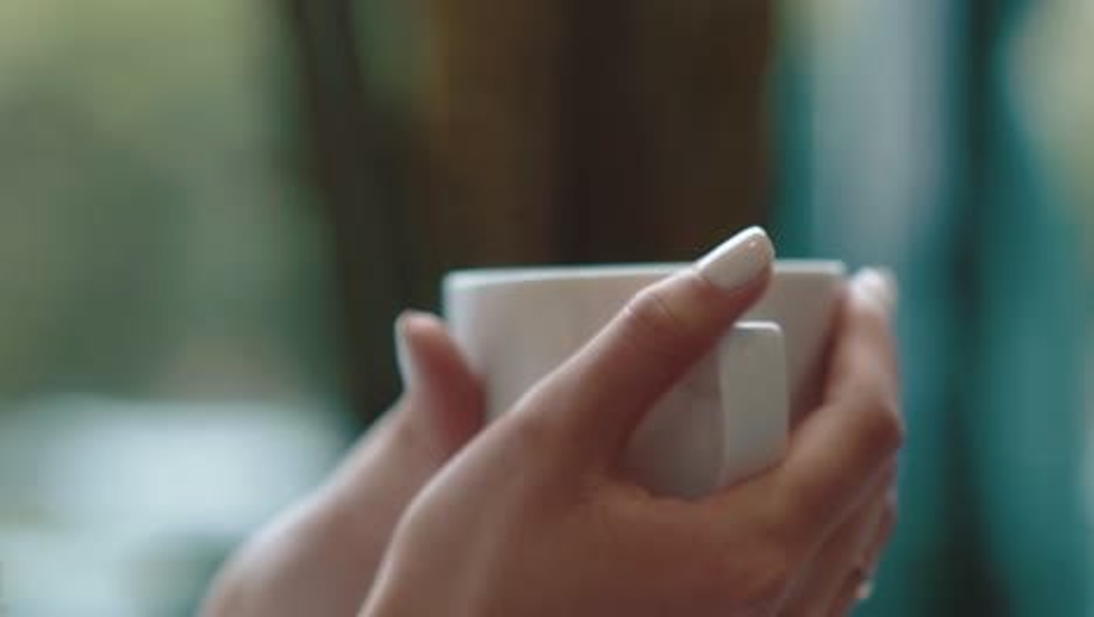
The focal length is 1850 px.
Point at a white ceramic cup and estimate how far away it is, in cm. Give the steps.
Pixel: (702, 403)
Endpoints: (445, 314), (814, 393)
Apparent span = sqrt((814 - 445)^2 + (393 - 314)^2) = 377 px
Physical span: about 8.2 cm
Depth = focal length * physical span / apparent span = 1850 * 8.2 / 377 = 40.2 cm
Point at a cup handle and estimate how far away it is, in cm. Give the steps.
Pixel: (751, 400)
Endpoints: (746, 477), (753, 321)
Apparent span = sqrt((753 - 746)^2 + (477 - 321)^2) = 156 px
Physical span: about 3.2 cm
Depth = focal length * physical span / apparent span = 1850 * 3.2 / 156 = 37.9 cm
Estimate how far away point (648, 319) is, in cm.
38.2
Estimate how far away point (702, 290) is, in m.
0.38
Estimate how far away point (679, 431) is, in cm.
39.1
